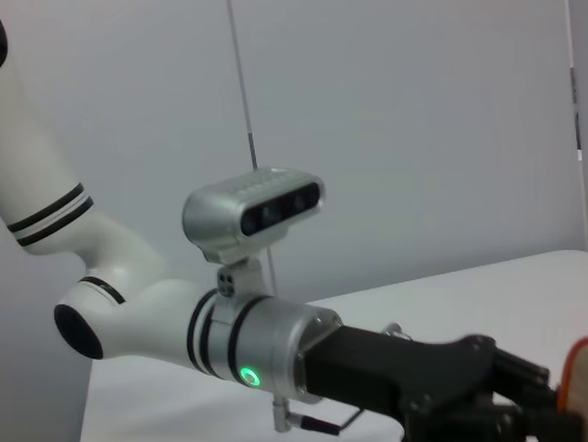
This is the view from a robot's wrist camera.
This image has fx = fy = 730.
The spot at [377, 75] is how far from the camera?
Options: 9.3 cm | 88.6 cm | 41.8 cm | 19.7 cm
88.6 cm

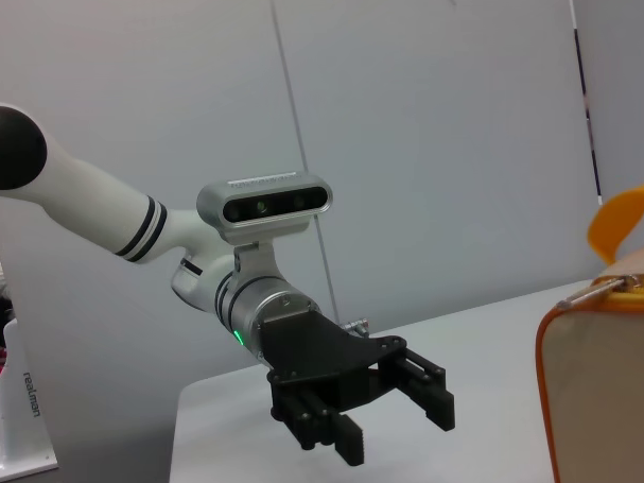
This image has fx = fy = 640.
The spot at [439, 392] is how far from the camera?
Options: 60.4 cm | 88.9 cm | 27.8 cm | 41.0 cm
41.0 cm

